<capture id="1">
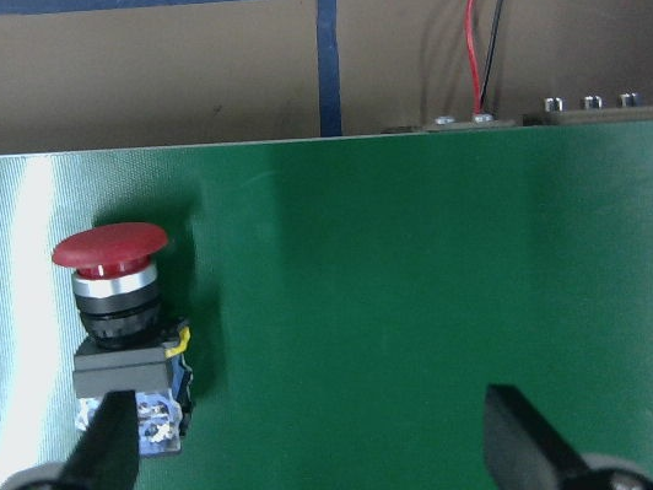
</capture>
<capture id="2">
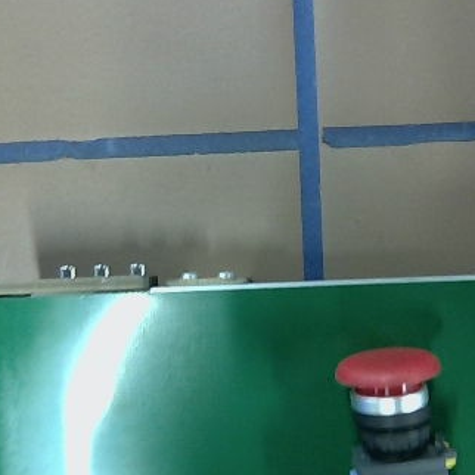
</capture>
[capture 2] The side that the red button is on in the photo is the right.
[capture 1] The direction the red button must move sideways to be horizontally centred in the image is right.
